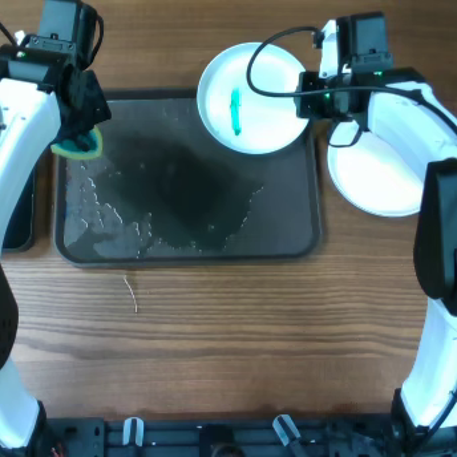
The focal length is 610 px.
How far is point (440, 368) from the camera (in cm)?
61.1
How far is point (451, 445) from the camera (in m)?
0.691
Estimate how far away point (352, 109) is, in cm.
71.5
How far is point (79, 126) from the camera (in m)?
0.757
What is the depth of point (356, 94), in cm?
70.4
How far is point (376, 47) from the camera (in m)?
0.742
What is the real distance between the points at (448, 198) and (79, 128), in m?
0.443
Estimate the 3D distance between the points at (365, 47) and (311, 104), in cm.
14.0
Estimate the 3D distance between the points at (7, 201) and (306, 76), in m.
0.508
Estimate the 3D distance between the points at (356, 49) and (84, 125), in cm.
35.1
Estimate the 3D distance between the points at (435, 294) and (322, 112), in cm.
39.6
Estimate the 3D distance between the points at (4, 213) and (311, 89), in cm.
51.7
